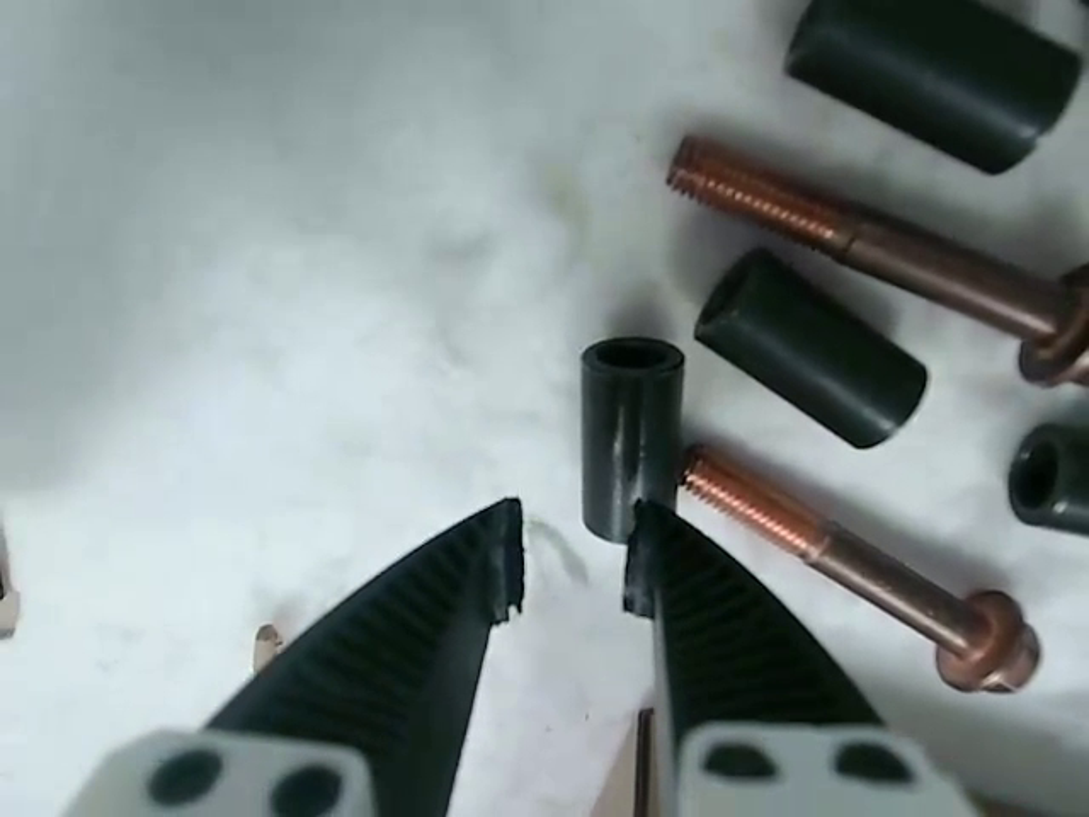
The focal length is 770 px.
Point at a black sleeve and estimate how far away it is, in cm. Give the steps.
Position in the image: (632, 436)
Edges: (581, 440), (679, 440)
Apparent span = 679 − 581 = 98 px
Real span ≈ 1.7 cm
Depth = focal length × real span ÷ apparent span = 770 × 1.7 ÷ 98 = 13.4 cm
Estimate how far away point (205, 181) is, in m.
0.131
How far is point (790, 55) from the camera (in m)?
0.107
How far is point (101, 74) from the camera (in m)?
0.124
